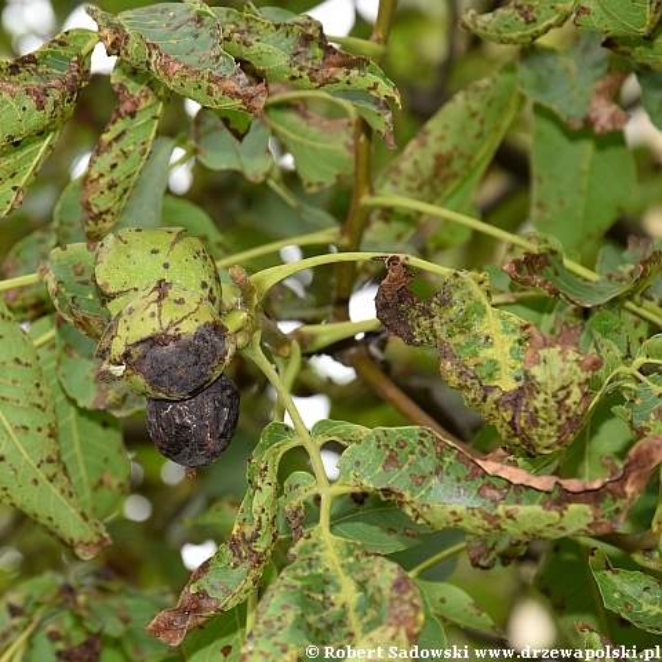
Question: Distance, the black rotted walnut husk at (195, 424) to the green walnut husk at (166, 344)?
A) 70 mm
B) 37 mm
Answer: B

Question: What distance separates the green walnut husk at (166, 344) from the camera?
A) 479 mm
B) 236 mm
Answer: A

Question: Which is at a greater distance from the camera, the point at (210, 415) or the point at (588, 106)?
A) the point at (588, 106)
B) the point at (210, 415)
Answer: A

